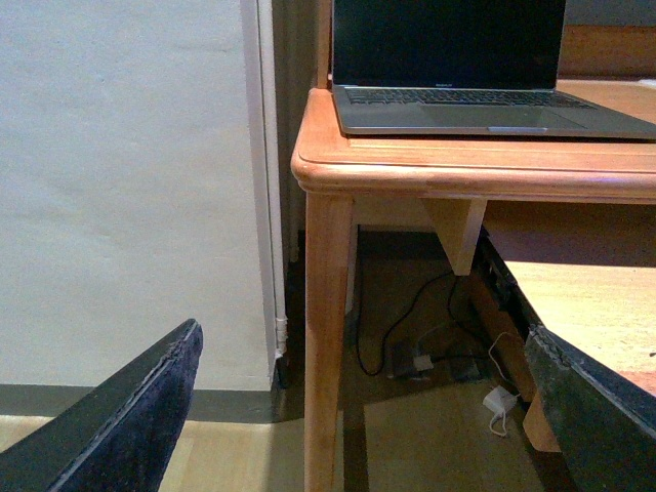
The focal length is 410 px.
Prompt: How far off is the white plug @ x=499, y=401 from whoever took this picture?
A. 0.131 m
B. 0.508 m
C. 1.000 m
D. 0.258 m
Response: C.

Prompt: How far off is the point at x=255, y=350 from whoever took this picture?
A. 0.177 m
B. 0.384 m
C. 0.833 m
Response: C.

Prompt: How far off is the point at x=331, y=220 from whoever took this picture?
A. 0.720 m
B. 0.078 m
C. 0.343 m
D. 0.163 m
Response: C.

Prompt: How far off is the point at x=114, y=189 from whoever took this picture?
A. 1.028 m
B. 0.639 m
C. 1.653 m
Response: B.

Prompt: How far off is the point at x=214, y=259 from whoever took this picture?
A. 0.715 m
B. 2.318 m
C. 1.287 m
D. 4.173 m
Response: A.

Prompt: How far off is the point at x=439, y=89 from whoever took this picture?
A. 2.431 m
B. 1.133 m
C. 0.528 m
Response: C.

